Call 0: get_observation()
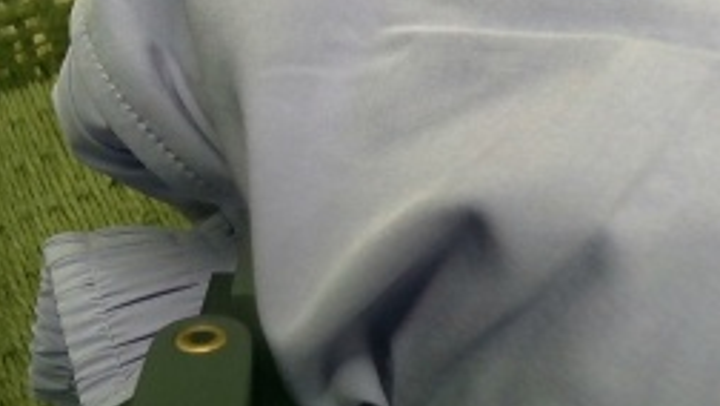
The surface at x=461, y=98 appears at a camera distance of 2.8 in.
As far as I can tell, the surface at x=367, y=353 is 2.9 in from the camera.
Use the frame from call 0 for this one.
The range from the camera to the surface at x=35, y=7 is 10.4 in.
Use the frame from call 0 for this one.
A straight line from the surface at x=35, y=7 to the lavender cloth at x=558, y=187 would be 10.8 in long.
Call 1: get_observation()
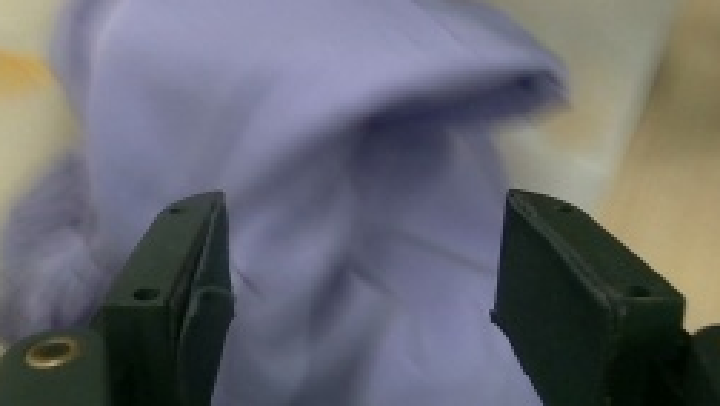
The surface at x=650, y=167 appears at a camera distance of 10.1 in.
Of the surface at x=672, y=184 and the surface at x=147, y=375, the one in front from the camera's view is the surface at x=147, y=375.
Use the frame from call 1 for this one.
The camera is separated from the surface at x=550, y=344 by 3.4 in.
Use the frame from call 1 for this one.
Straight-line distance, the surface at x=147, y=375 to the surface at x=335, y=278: 4.7 in.
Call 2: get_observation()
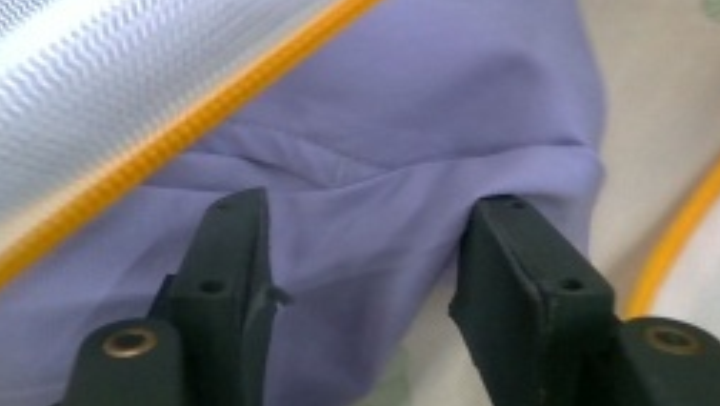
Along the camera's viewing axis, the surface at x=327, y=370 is 5.2 in out.
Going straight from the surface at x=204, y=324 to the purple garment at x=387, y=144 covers 3.9 in.
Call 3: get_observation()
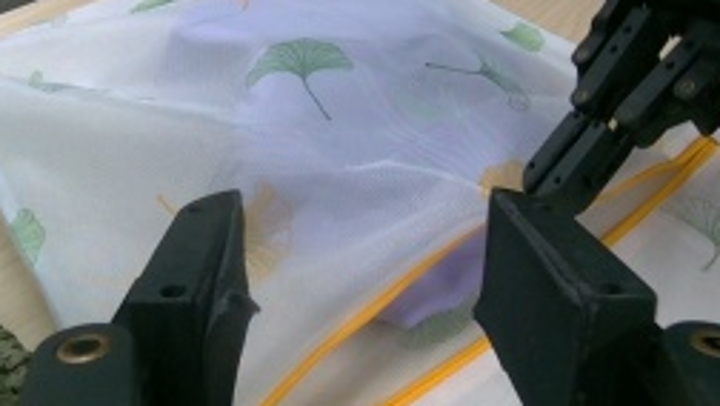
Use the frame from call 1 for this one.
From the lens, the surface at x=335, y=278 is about 7.5 in away.
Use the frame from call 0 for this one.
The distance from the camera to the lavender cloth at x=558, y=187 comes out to 2.4 in.
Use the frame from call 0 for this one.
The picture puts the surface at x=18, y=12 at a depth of 10.4 in.
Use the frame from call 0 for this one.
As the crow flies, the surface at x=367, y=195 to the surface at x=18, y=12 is 10.2 in.
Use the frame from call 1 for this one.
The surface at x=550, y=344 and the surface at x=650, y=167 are 7.7 in apart.
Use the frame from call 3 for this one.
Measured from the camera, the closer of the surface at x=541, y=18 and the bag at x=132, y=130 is the bag at x=132, y=130.
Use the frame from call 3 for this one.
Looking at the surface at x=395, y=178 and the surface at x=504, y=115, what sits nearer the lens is the surface at x=395, y=178.
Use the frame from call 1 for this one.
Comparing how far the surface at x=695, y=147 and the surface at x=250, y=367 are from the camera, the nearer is the surface at x=250, y=367.
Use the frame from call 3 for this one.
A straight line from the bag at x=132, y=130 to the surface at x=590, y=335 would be 9.9 in long.
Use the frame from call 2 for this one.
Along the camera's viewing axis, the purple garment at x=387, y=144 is 6.4 in out.
